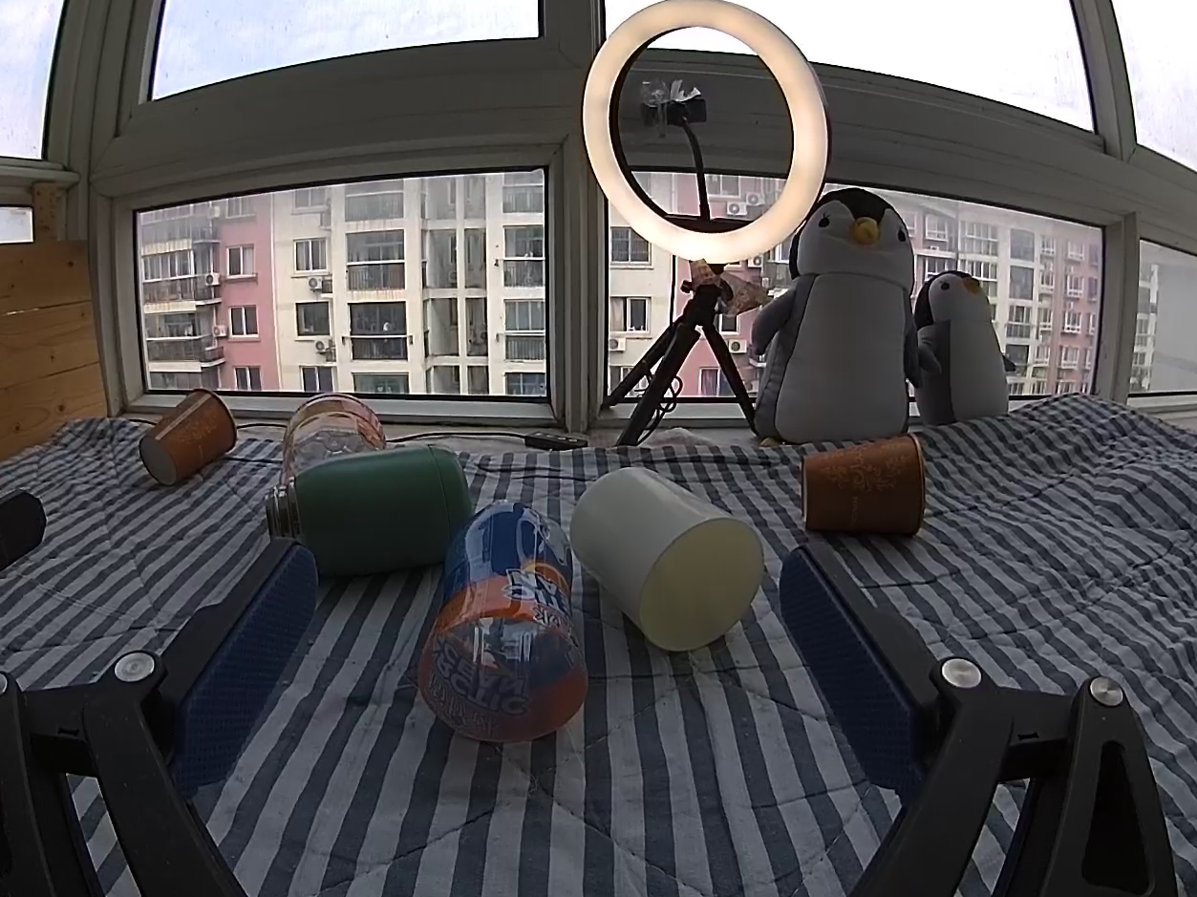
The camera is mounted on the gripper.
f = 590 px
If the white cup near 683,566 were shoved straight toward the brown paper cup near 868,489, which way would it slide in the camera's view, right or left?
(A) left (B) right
B
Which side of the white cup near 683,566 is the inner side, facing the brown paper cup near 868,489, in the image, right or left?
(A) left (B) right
B
